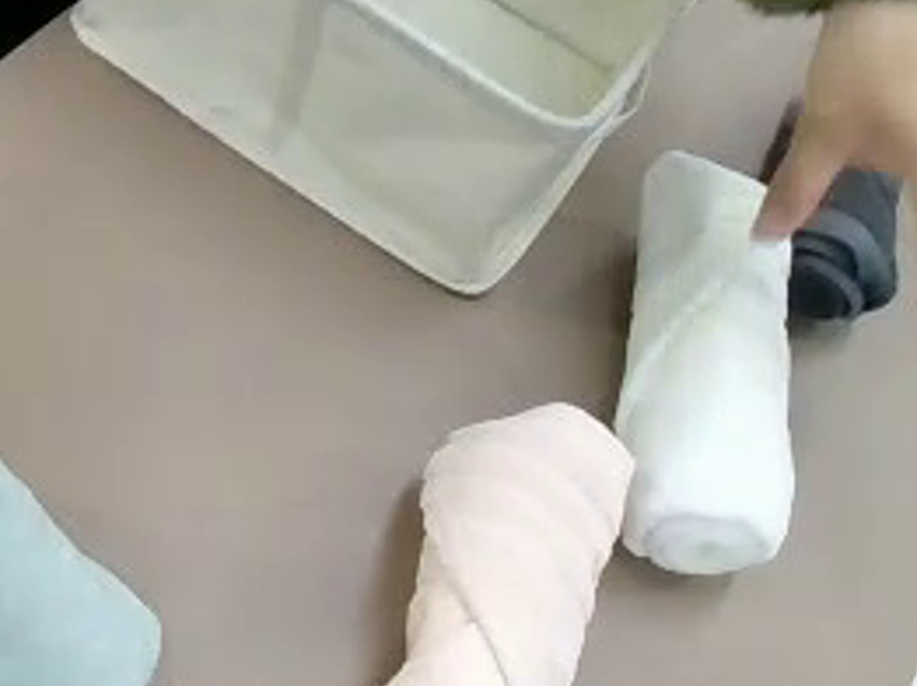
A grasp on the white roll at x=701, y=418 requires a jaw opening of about 8.0 centimetres.
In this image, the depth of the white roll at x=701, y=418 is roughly 59.1 centimetres.
